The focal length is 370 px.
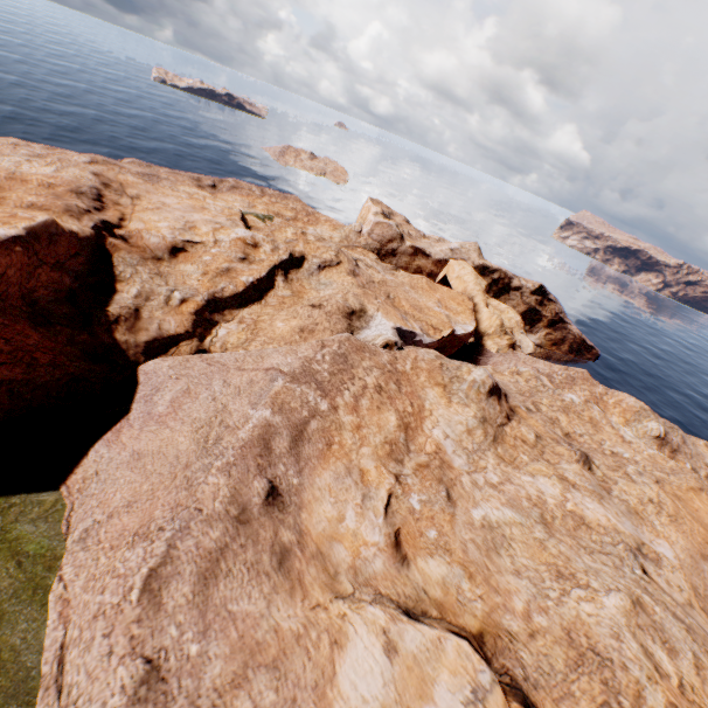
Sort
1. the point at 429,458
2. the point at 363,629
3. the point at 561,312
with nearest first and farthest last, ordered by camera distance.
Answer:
the point at 363,629, the point at 429,458, the point at 561,312

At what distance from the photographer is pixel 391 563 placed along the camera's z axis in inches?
653

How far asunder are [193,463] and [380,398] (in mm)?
11788

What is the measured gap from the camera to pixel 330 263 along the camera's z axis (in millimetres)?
40595

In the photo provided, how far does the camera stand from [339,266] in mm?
40801

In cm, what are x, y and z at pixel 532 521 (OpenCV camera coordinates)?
(994, 932, 2072)

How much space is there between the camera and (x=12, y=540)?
43.3 feet

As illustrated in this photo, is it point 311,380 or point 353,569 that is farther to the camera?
point 311,380

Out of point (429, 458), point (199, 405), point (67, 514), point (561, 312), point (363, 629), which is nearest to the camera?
point (363, 629)

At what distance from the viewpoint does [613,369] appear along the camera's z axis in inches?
2899

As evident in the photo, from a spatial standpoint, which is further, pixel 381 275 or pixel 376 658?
pixel 381 275

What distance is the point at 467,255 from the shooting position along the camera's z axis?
219ft

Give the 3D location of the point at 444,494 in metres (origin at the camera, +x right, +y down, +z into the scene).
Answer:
(5.11, 7.91, 20.99)

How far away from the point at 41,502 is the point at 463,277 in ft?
176

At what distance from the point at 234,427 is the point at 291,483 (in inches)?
156

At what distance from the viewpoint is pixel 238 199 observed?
54832 millimetres

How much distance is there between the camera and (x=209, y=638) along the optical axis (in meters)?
11.6

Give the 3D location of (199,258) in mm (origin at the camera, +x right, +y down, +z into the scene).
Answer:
(-13582, -8395, 33029)

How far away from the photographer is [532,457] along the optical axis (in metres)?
26.3

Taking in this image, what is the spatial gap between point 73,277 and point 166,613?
20.6 m

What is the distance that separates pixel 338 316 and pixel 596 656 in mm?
24364

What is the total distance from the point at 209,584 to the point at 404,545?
868 centimetres

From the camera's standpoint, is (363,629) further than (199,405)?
No
